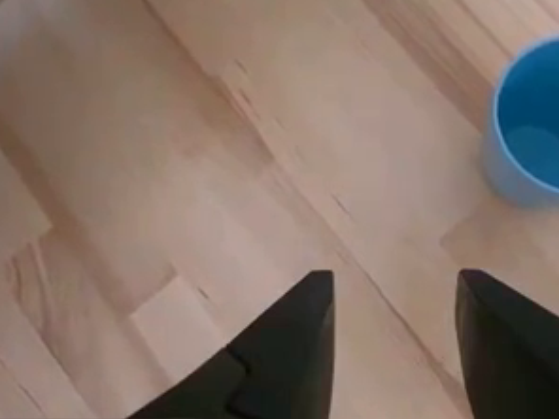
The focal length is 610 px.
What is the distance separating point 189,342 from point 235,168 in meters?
0.112

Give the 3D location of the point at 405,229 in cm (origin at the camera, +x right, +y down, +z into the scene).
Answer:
(7.9, 1.2, 37.6)

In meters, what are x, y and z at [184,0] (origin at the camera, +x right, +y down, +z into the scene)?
(-0.065, -0.145, 0.428)

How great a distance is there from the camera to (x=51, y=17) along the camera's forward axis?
1.454 ft

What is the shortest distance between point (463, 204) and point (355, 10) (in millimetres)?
150

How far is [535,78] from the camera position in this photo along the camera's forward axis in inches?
12.29

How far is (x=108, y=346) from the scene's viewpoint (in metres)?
0.396

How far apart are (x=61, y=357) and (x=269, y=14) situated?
0.260 m

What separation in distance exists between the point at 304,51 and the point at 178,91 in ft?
0.292

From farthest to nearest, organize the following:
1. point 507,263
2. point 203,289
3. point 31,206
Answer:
point 31,206 > point 203,289 > point 507,263

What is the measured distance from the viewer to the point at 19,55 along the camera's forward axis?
442 mm

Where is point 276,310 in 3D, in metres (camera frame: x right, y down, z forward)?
(0.000, 0.014, 0.088)

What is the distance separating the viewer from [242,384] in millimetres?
66

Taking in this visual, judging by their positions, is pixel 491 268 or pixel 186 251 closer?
pixel 491 268

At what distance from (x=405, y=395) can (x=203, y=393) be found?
31.9 centimetres

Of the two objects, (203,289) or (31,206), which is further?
(31,206)

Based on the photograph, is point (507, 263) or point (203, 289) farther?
point (203, 289)

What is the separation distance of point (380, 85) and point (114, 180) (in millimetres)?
185

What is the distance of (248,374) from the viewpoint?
0.068 meters

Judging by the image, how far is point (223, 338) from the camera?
0.384 m

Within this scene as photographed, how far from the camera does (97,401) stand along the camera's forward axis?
1.283ft

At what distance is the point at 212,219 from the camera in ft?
1.306

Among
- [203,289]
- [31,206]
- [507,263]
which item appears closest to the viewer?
[507,263]
